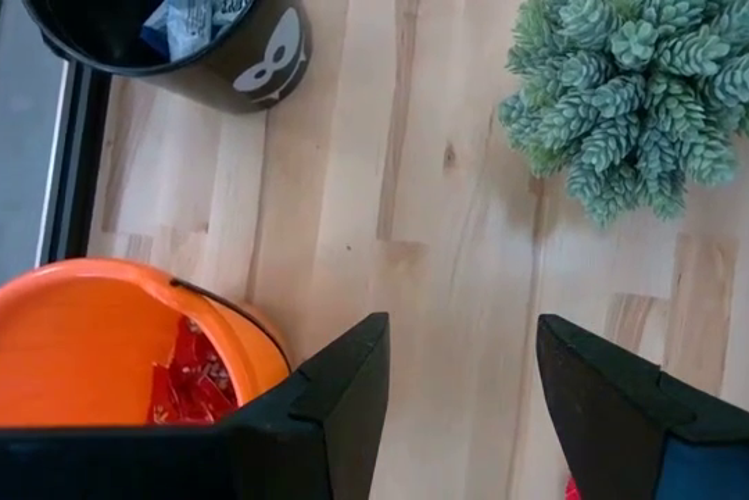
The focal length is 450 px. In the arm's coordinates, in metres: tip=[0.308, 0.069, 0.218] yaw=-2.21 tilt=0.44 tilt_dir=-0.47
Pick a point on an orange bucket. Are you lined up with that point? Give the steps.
Orange bucket: at (72, 334)
Going straight down, the gripper lands at: (463, 304)
Error right in the image ~ -0.225 m
Error up in the image ~ -0.014 m
Image right, in the arm's axes = (cos(yaw), sin(yaw)) = (cos(-2.21), sin(-2.21)) = (-0.597, -0.803)
Image up, in the arm's axes = (-sin(yaw), cos(yaw)) = (0.803, -0.597)
Move = error right * image right + error up * image up = -0.225 * (-0.597, -0.803) + (-0.014) * (0.803, -0.597) = (0.123, 0.189) m
Target = tip + move = (0.308, 0.069) + (0.123, 0.189) = (0.431, 0.258) m
Length of the move = sqrt(0.123**2 + 0.189**2) = 0.225 m
Lined up (within 0.02 m)? 0.225 >= 0.02, so no
